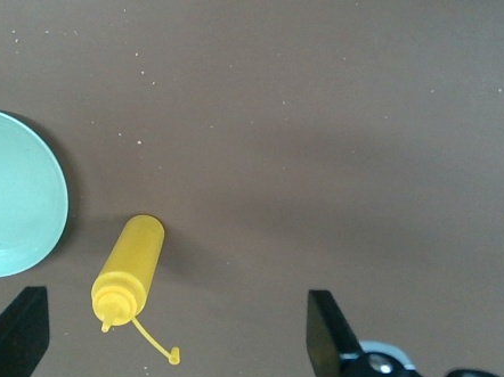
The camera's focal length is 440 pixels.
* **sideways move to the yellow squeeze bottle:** left by 6.1 cm
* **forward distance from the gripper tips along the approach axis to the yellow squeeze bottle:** 18.8 cm
